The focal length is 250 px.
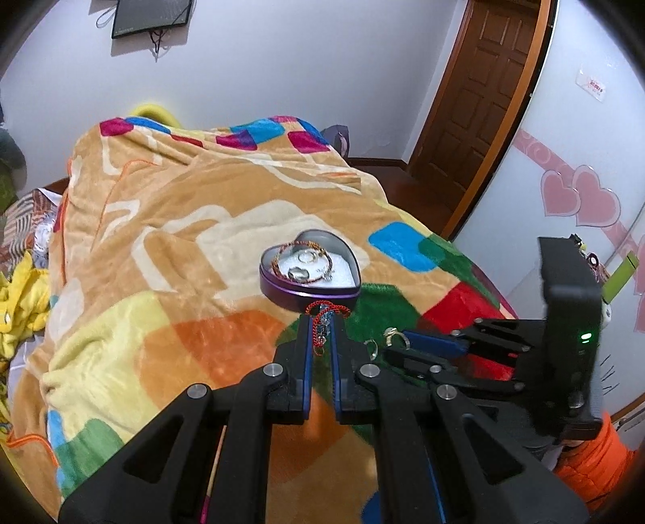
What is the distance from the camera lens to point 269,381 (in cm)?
7.3

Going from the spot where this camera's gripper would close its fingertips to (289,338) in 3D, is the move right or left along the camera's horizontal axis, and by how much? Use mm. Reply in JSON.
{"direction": "left", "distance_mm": 30}

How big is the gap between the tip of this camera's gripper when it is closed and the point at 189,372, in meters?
0.10

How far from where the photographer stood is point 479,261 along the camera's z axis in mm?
1123

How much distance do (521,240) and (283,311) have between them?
116.1 cm

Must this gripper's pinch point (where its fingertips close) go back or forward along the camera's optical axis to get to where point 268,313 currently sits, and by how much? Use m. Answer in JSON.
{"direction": "forward", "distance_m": 0.095}

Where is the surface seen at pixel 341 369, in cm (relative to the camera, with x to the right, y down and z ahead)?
(0.7, 3.9, 8.2)

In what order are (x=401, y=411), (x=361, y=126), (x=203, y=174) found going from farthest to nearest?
1. (x=361, y=126)
2. (x=203, y=174)
3. (x=401, y=411)

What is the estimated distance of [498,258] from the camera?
3.317 ft

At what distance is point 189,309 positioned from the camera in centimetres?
18.2

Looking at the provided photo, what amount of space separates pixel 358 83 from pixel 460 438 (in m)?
1.83

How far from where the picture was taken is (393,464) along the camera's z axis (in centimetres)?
4.2

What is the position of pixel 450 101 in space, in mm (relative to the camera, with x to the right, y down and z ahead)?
(1027, -1279, 1510)

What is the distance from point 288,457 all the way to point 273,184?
347 mm

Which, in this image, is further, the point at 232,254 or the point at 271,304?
the point at 232,254

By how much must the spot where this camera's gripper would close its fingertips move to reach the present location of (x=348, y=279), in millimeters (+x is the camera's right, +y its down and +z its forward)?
(25, -15, 109)

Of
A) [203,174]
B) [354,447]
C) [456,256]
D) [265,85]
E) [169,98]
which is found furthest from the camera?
[265,85]

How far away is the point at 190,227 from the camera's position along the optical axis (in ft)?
0.92

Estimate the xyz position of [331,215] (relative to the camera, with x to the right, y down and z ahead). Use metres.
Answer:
(0.013, -0.065, 0.361)

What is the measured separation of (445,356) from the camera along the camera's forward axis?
6.66 inches

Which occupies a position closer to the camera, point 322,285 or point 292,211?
point 322,285

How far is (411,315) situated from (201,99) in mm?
1403

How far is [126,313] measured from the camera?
154 millimetres

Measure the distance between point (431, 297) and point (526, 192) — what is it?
3.357 feet

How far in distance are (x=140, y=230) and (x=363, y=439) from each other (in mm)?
330

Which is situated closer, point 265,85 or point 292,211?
point 292,211

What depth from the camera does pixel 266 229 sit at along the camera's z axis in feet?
1.03
